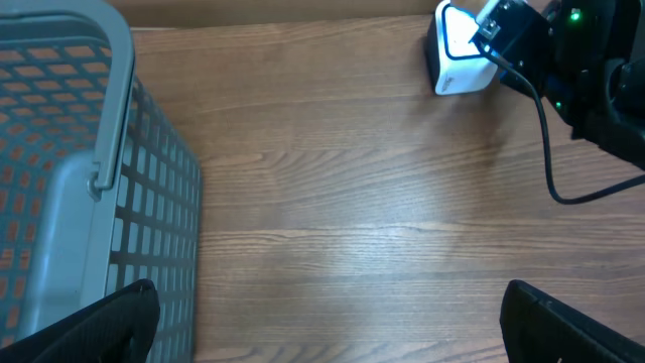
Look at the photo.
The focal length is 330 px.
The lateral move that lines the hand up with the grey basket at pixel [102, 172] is 15.5 cm to the left.
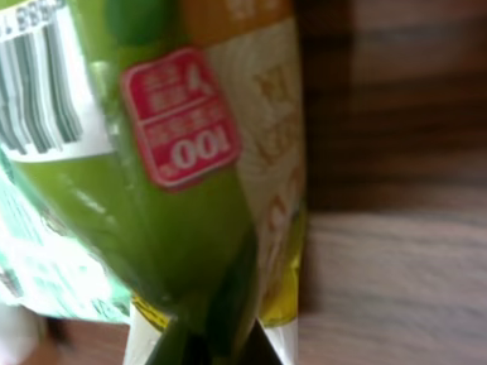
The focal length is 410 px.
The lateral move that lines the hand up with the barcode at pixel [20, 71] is 3.2 cm to the left.
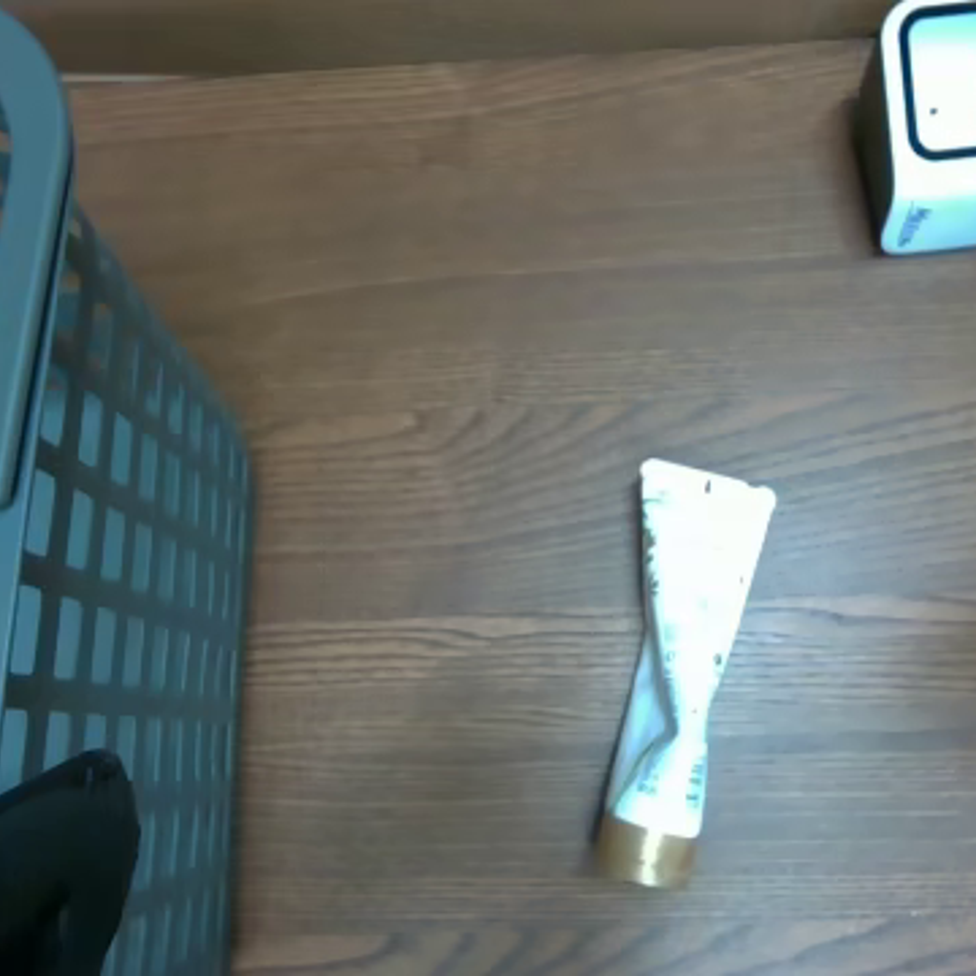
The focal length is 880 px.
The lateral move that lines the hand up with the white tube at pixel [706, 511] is 6.6 cm to the right.
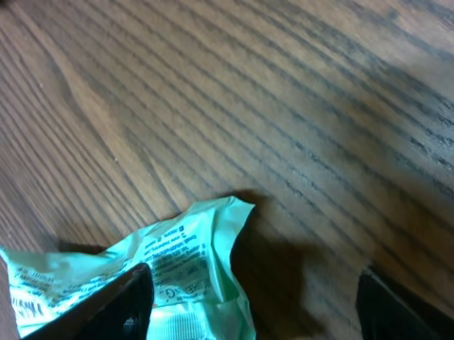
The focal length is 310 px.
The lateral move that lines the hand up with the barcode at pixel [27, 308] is 9.0 cm to the left.
